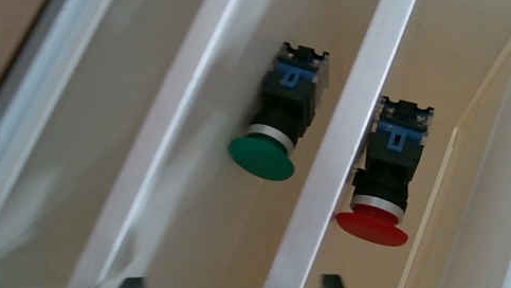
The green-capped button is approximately 3.7 cm in width.
